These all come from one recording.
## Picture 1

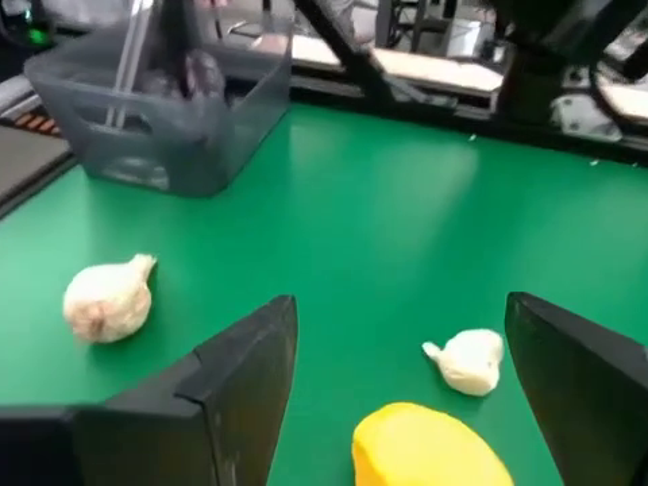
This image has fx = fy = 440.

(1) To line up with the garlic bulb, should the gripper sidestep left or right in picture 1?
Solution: right
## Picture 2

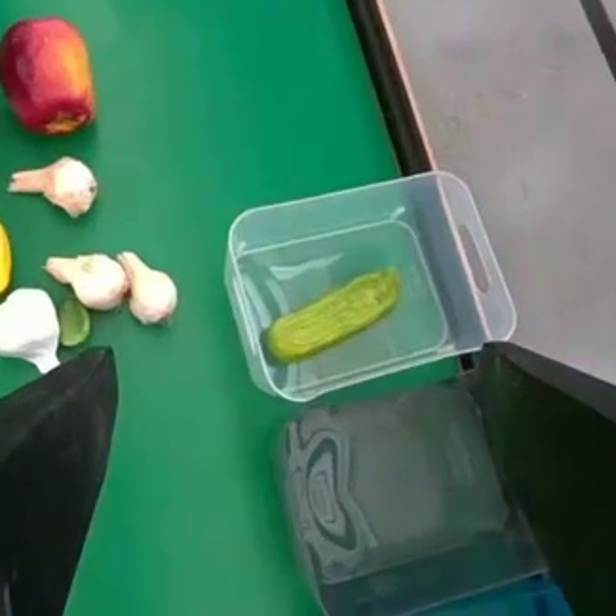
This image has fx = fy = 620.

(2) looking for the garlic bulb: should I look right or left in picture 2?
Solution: left
